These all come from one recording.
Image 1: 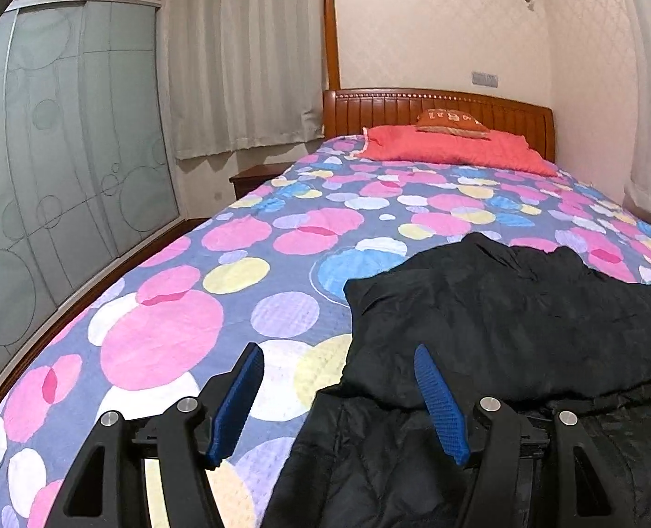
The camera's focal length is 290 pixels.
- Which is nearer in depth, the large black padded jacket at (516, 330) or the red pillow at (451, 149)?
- the large black padded jacket
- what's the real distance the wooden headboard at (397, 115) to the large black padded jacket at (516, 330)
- 1.578m
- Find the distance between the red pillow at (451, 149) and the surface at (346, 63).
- 0.915m
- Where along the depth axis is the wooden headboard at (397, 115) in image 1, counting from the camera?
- 1.471m
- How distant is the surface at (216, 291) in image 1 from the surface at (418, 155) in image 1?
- 1.072m
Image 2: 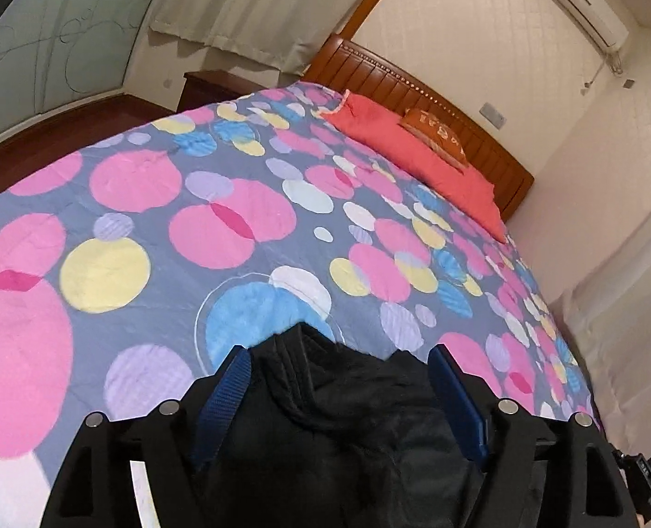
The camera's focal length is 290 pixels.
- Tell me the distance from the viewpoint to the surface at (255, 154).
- 0.532m
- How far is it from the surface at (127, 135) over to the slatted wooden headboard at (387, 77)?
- 1.320m
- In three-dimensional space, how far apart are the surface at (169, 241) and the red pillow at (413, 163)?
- 0.982m
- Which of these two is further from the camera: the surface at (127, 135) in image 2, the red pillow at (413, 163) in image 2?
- the red pillow at (413, 163) in image 2
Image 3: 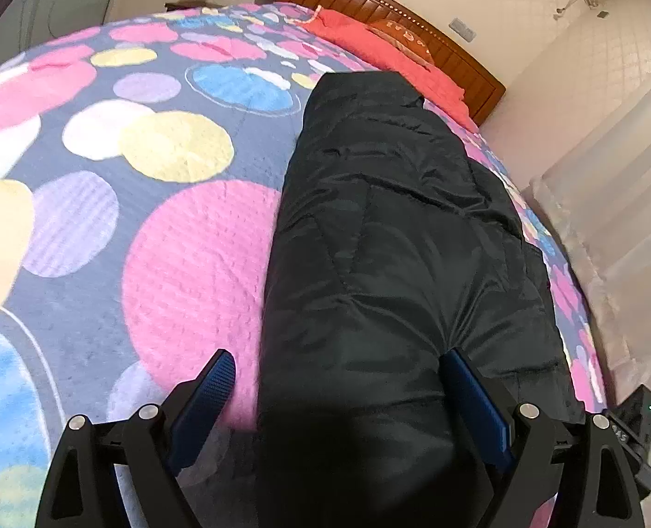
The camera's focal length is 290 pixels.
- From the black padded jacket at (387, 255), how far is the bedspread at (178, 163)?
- 0.168m
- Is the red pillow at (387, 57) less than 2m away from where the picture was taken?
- yes
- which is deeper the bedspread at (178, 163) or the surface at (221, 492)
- the bedspread at (178, 163)
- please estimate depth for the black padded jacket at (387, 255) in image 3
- 0.114m
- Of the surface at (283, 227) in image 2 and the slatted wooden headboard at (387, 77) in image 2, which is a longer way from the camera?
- the slatted wooden headboard at (387, 77) in image 2
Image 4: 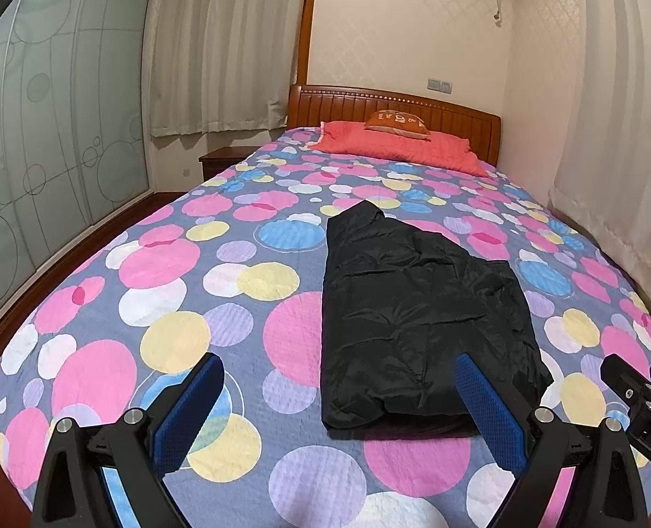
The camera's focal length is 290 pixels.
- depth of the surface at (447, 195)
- 0.920m
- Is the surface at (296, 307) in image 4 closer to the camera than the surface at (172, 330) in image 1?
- no
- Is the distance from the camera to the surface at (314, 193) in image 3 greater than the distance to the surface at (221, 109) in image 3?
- no
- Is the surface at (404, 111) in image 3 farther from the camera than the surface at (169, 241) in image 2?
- no
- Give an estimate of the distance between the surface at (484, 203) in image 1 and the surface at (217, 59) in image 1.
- 1.892m
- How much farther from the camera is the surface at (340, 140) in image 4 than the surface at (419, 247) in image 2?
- 0.853m
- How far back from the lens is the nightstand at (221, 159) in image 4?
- 1.675m
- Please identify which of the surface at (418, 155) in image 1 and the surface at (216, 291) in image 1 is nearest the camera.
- the surface at (216, 291) in image 1
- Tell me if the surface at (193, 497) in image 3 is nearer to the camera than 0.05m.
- no
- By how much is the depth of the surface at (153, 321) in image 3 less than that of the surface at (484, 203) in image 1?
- 0.492m
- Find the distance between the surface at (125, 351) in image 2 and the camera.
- 0.183m
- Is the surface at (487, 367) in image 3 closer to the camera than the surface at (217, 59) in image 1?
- yes
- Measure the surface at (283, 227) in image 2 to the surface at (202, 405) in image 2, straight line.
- 0.355m
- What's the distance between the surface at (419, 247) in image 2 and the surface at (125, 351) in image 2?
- 0.560m
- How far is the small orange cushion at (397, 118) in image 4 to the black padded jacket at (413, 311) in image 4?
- 1.419m
